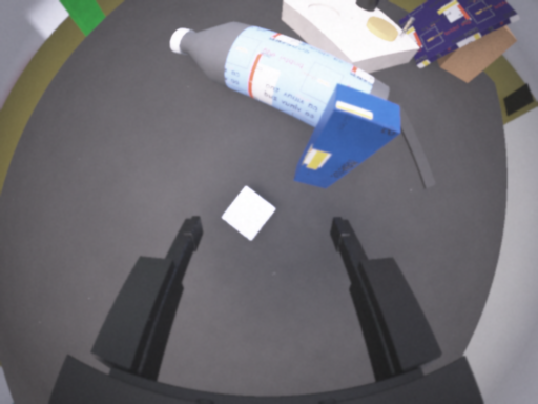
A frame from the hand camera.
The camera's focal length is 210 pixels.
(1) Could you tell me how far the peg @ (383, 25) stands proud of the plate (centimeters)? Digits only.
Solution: 1.0
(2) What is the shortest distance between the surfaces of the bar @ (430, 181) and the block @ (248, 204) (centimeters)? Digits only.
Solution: 16.8
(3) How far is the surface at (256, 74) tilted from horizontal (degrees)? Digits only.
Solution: 57
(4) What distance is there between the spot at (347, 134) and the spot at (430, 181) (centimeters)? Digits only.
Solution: 17.9
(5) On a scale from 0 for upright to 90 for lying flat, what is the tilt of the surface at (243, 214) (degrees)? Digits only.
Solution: 90
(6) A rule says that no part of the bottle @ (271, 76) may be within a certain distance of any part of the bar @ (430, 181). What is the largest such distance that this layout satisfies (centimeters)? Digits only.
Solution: 4.2
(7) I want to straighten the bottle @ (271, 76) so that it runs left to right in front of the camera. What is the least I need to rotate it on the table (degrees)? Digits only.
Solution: 29
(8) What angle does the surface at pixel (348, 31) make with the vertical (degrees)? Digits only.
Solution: 90
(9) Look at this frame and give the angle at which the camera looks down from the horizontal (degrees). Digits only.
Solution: 82
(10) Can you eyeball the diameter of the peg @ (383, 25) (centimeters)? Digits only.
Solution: 4.4
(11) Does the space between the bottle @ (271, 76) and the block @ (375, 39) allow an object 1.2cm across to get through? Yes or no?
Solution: Yes.
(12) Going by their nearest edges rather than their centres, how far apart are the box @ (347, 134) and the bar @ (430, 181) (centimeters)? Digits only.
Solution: 10.9
